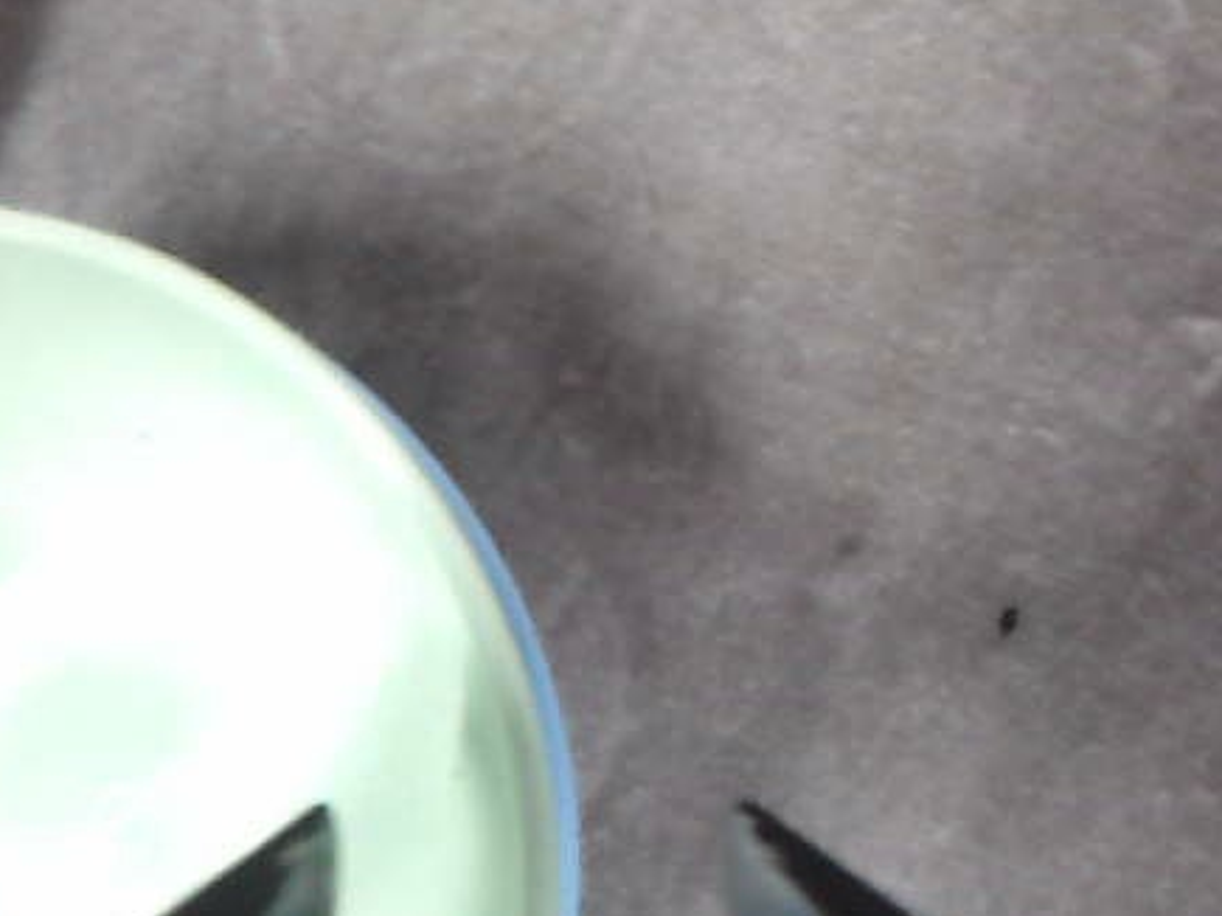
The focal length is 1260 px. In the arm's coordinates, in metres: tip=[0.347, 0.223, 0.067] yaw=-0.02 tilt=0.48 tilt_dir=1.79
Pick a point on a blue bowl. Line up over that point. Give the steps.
Blue bowl: pixel (560, 813)
Spot straight below the gripper: (535, 835)
Offset right in the image ≈ 0.002 m
Offset up in the image ≈ 0.002 m
Image right, in the arm's axes = (cos(yaw), sin(yaw)) = (cos(-0.02), sin(-0.02)) = (1.000, -0.020)
Image up, in the arm's axes = (-sin(yaw), cos(yaw)) = (0.020, 1.000)
Move = offset right × image right + offset up × image up = 0.002 × (1.000, -0.020) + 0.002 × (0.020, 1.000) = (0.002, 0.002) m
Target = tip + move = (0.347, 0.223) + (0.002, 0.002) = (0.349, 0.225) m
Length of the move = √(0.002² + 0.002²) = 0.003 m
Lined up already (within 0.02 m)? 0.003 < 0.02, so yes
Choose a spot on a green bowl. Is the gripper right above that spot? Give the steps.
Green bowl: pixel (37, 737)
Spot straight below the gripper: (535, 835)
Offset right in the image ≈ -0.080 m
Offset up in the image ≈ 0.008 m
Image right, in the arm's axes = (cos(yaw), sin(yaw)) = (cos(-0.02), sin(-0.02)) = (1.000, -0.020)
Image up, in the arm's axes = (-sin(yaw), cos(yaw)) = (0.020, 1.000)
Move = offset right × image right + offset up × image up = -0.080 × (1.000, -0.020) + 0.008 × (0.020, 1.000) = (-0.080, 0.010) m
Target = tip + move = (0.347, 0.223) + (-0.080, 0.010) = (0.267, 0.233) m
Length of the move = √((-0.080)² + 0.010²) = 0.081 m
Lined up (within 0.02 m)? 0.081 ≥ 0.02, so no
